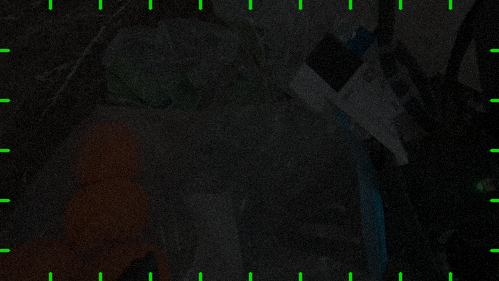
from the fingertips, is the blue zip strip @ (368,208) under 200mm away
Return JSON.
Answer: {"value": true}
